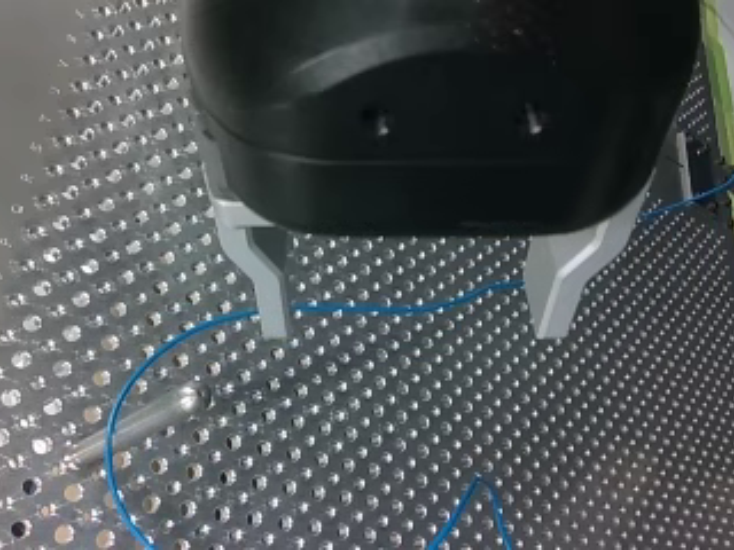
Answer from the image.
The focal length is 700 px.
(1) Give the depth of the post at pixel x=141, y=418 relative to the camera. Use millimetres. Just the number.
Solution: 271
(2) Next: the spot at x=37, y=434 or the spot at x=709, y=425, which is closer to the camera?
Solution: spot at x=37, y=434
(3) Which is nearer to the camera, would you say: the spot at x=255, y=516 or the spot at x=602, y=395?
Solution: spot at x=255, y=516
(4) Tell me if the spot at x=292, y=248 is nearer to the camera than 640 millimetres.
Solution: yes
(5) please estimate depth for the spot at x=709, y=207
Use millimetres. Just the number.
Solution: 827
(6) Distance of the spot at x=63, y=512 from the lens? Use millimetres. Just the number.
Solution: 340
